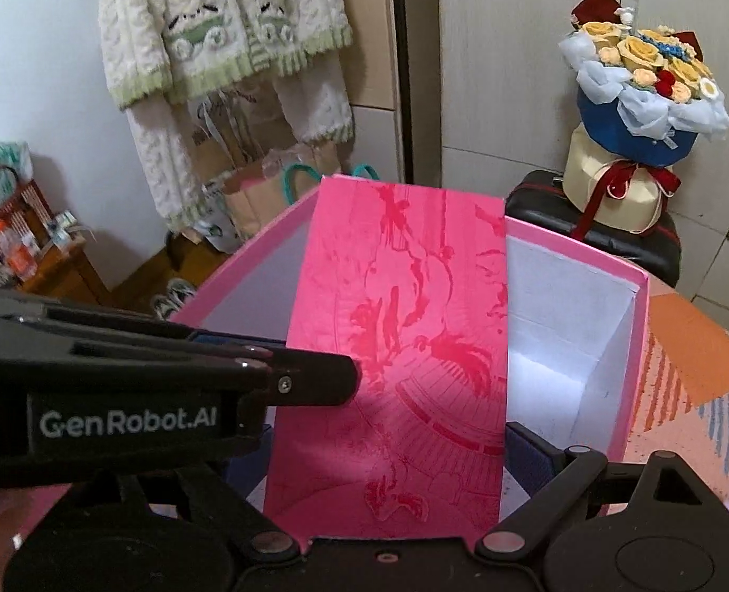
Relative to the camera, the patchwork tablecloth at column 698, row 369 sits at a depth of 0.246 m.
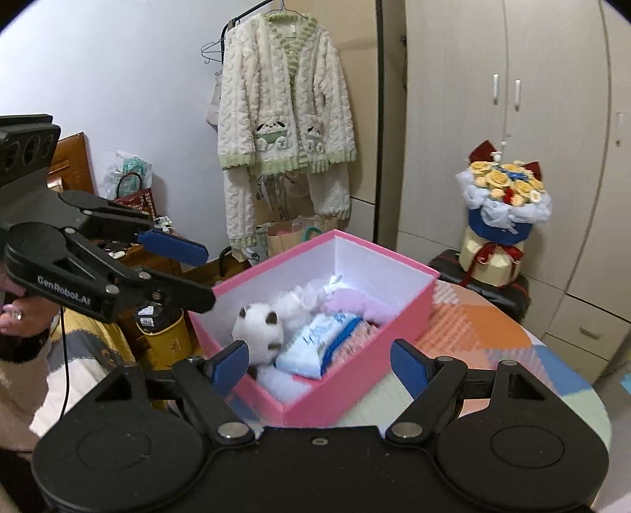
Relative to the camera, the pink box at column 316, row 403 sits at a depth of 0.263 m.
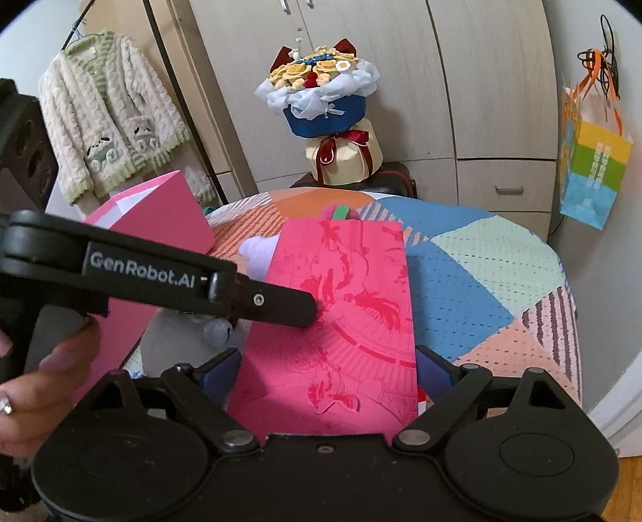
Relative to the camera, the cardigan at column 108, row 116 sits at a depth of 0.736 m.
